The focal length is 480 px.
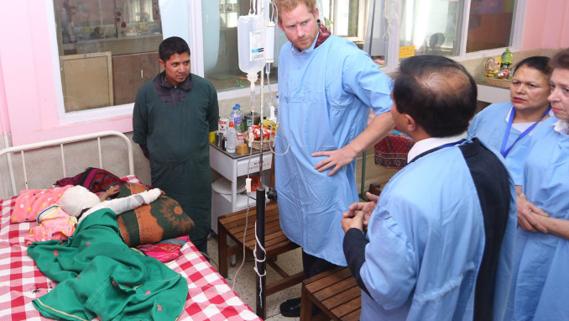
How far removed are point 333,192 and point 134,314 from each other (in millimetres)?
1015

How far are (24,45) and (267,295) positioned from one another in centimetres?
196

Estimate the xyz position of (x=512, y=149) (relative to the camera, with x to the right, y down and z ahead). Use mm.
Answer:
(937, -47, 1978)

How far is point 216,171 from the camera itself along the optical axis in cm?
348

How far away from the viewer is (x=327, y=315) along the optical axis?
2176 mm

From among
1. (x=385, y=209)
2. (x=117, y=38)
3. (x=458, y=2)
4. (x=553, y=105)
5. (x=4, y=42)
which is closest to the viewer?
(x=385, y=209)

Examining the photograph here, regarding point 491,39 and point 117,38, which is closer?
point 117,38

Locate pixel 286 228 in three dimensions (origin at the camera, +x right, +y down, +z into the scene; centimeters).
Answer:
(1, 36, 252)

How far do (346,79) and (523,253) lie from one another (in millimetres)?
1013

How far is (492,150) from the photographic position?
1343 millimetres

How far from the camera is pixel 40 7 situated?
2.67 metres

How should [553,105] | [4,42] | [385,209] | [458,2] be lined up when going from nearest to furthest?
[385,209], [553,105], [4,42], [458,2]

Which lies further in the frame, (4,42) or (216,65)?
(216,65)

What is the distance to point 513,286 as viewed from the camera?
1.89 meters

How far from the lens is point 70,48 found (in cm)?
292

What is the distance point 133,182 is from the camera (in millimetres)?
2955

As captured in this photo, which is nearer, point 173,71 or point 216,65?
point 173,71

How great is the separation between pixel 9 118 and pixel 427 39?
385cm

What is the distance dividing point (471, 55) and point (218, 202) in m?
3.35

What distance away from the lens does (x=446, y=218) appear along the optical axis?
4.04ft

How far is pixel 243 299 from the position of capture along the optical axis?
2915mm

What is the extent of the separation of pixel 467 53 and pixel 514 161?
3569 mm

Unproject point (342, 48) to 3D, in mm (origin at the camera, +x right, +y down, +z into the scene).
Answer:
(268, -515, 2196)
